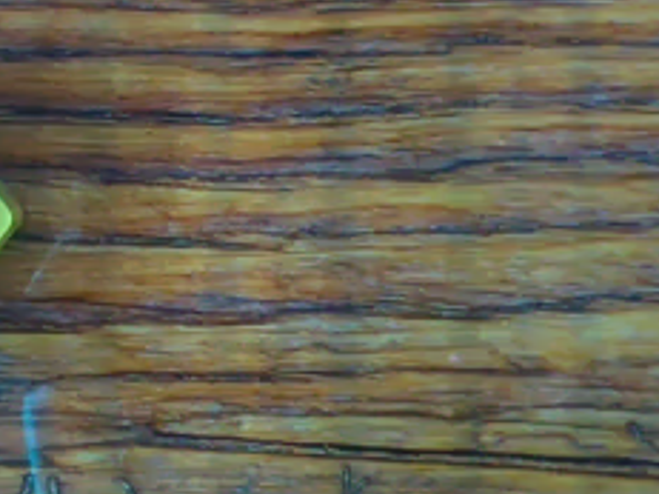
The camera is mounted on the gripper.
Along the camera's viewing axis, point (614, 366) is 453 mm out.
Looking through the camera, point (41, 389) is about 420 mm away.
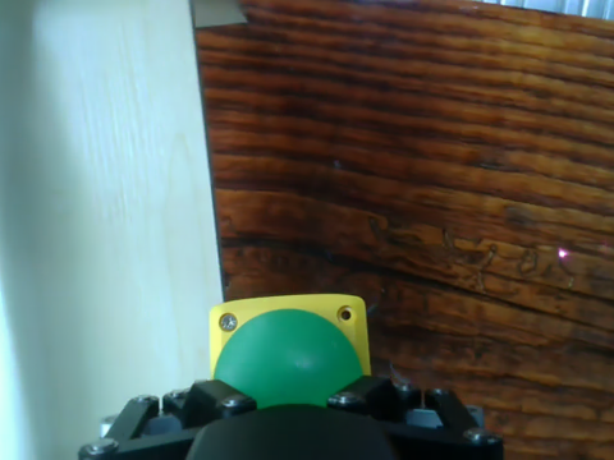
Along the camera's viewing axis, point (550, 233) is 601 mm out.
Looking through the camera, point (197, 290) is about 359 mm away.
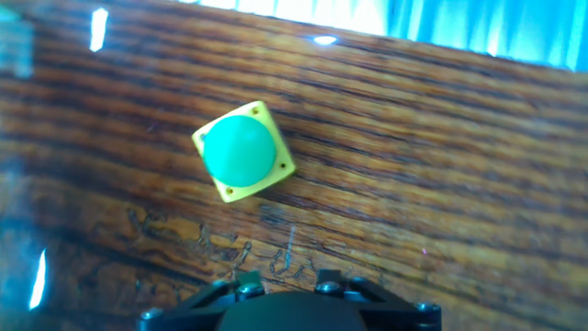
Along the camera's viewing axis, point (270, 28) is 434 mm out.
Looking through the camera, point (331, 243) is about 427 mm away.
